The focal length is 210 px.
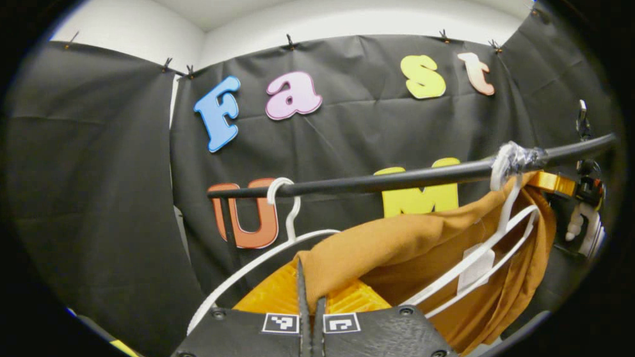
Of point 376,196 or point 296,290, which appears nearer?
point 296,290

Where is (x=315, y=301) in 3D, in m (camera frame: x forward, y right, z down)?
(0.087, -0.001, 0.071)

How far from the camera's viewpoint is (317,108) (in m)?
0.668

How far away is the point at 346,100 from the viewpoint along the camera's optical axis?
0.659 m

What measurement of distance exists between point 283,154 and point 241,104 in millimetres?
283

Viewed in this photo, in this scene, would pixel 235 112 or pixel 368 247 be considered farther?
pixel 235 112

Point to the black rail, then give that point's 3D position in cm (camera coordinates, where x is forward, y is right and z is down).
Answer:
(390, 178), at (16.3, 6.0, 0.1)

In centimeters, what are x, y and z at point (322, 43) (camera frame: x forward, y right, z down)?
(67.7, 1.9, -62.5)

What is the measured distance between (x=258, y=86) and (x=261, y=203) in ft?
1.611

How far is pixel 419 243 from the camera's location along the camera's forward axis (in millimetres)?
131

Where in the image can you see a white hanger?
[499,242]

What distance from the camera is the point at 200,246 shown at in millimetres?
730

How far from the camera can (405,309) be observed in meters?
0.065

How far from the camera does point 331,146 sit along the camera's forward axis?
2.153 feet

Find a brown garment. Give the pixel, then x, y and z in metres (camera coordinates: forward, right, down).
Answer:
(416, 249), at (0.131, 0.072, 0.060)

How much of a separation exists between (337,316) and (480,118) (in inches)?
34.68

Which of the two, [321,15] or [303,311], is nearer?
[303,311]

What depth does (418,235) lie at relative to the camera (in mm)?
130

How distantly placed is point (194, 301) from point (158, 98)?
0.978 metres

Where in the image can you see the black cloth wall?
(96, 191)

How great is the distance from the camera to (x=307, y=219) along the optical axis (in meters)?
0.664
